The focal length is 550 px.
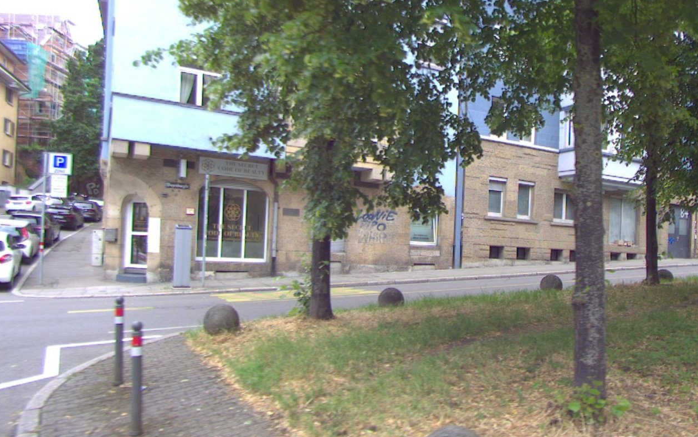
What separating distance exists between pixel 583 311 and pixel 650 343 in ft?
7.92

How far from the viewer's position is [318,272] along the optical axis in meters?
8.04

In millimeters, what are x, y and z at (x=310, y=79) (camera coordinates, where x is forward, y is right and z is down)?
(3430, -225, -820)

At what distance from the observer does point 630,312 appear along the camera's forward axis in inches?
316

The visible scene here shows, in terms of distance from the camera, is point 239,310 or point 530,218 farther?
point 530,218

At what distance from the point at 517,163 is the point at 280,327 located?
58.6 ft

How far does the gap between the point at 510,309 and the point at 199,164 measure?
12115mm

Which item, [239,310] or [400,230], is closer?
[239,310]

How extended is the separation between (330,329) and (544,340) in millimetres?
3014

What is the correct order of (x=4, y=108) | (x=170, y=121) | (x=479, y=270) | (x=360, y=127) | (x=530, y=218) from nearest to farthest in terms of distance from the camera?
(x=360, y=127)
(x=170, y=121)
(x=479, y=270)
(x=530, y=218)
(x=4, y=108)

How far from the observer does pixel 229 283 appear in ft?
54.7

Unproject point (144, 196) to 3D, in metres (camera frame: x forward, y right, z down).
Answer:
(16.87, -5.97, -0.61)

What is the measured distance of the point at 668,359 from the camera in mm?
4974

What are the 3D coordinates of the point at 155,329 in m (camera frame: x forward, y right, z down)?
(9.26, -3.13, 1.75)

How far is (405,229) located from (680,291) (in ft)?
40.7

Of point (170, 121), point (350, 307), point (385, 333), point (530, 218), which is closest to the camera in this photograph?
point (385, 333)

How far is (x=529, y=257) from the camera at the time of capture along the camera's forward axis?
2331cm

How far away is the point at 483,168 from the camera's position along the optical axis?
73.2ft

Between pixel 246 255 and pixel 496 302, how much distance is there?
11029mm

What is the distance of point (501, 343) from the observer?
5.98 m

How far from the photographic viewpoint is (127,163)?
16706 mm

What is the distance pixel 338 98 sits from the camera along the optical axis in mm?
4571

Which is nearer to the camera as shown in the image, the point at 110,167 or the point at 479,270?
the point at 110,167
